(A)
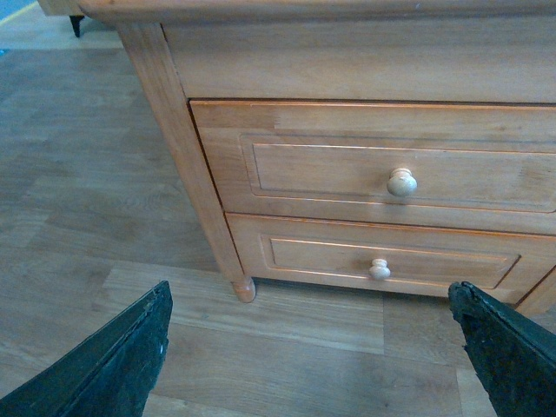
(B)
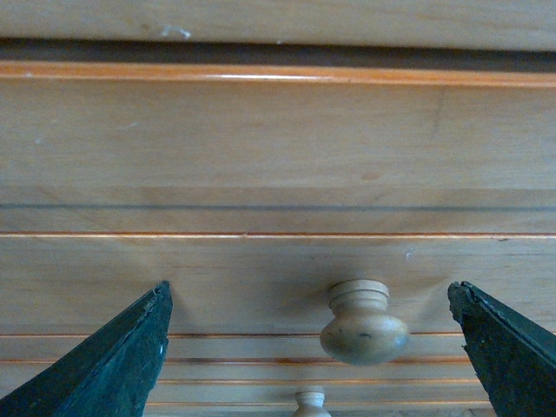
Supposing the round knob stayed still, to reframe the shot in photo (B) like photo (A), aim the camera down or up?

down

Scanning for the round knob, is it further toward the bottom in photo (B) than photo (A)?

yes

